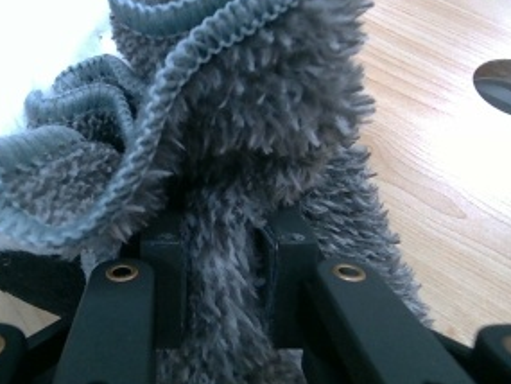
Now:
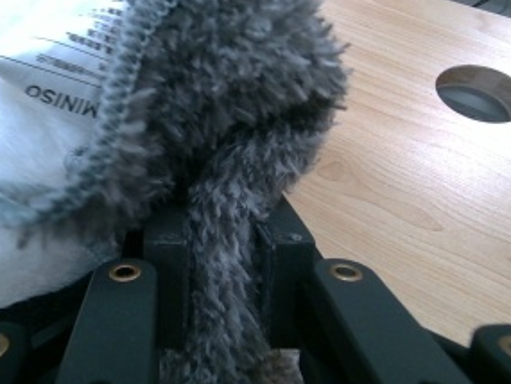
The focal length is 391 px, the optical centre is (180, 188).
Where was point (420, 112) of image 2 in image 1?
[454, 103]
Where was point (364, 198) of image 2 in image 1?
[392, 181]
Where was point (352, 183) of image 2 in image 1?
[381, 167]
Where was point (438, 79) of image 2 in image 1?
[476, 72]
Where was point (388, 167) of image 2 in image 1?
[417, 154]
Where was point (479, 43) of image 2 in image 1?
out of view
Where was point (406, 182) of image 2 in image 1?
[434, 169]
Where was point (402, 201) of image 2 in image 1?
[428, 188]
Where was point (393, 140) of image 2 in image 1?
[425, 129]
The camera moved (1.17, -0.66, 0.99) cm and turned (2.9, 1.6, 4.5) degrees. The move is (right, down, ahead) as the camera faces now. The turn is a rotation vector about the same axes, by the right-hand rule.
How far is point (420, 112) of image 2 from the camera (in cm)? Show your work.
Match in image 1: (454, 103)
Lens distortion: small
With the camera's turn undone = (454, 103) rotated by (-2.9, -1.6, -4.5) degrees = (429, 105)
Shift in x = 429 − 420 = 9 px, too small to triangulate
Depth by eye ≈ 22.9 cm
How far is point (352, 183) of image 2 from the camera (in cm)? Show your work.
Match in image 1: (381, 167)
Lens distortion: small
With the camera's turn undone = (381, 167) rotated by (-2.9, -1.6, -4.5) degrees = (365, 172)
Shift in x = 365 − 352 = 13 px
Pixels from centre = 365 − 180 = 185 px
Depth = (focal length × move right − pixels from centre × move ahead) / shift = (391 × 1.17 − 185 × 0.99) / 13 = (457.47 − 183.15) / 13 = 274.32 / 13 = 21.1 cm
